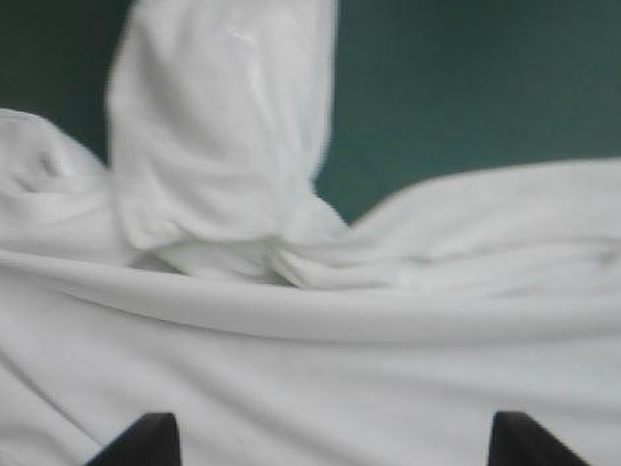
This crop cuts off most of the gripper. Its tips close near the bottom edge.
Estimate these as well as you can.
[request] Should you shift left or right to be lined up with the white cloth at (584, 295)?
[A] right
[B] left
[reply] A
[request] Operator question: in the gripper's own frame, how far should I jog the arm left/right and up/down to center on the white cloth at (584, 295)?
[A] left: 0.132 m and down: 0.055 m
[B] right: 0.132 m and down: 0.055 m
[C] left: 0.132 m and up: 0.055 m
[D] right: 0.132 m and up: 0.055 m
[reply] B
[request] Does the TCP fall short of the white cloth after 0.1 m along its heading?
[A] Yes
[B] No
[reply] A
